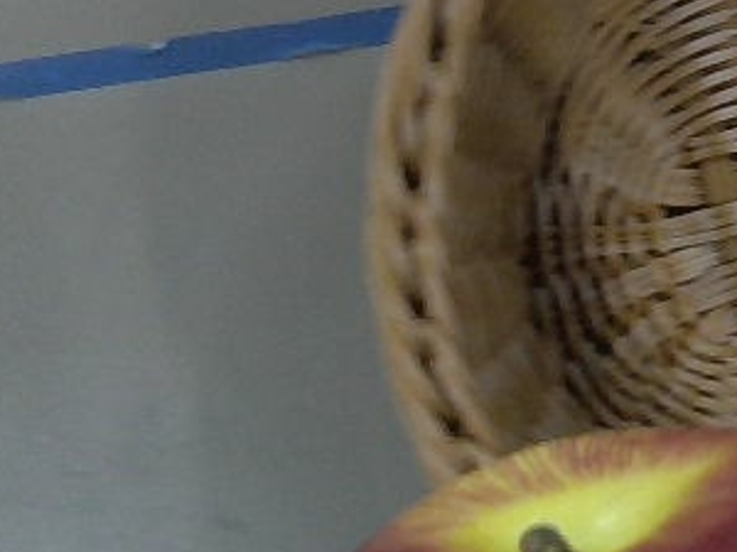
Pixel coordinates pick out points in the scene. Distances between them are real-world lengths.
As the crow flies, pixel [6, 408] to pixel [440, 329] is thirteen centimetres.
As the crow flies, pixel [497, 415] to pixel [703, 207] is nine centimetres.
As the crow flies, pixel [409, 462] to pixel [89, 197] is eleven centimetres.
